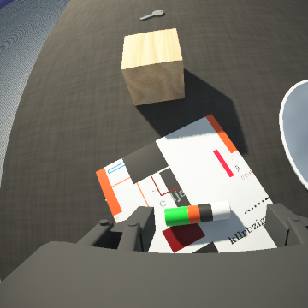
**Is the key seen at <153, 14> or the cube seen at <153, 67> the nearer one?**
That's the cube.

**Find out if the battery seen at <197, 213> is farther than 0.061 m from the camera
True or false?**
true

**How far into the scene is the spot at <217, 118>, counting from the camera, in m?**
I'd estimate 0.209 m.

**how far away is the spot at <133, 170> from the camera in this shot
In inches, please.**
Looks like 7.3 in.

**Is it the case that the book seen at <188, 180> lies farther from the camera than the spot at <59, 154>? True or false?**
false

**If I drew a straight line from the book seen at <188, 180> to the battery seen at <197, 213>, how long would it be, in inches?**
They're about 1.3 in apart.

